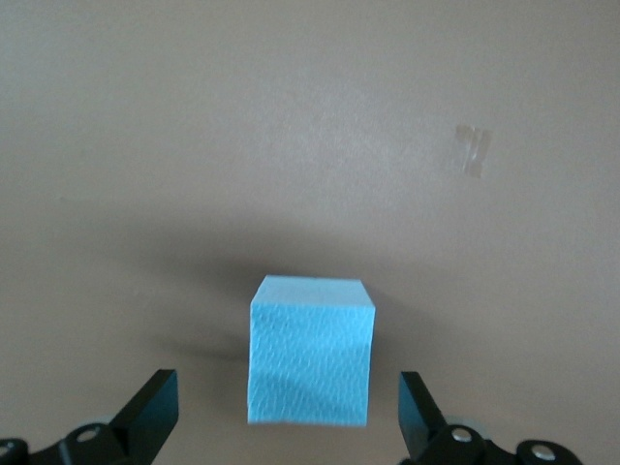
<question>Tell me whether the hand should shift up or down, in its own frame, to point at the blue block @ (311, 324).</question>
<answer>Up.</answer>
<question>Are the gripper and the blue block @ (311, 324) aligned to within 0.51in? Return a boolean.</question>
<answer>False</answer>
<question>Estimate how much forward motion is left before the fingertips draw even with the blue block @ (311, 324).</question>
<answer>Approx. 6mm.</answer>
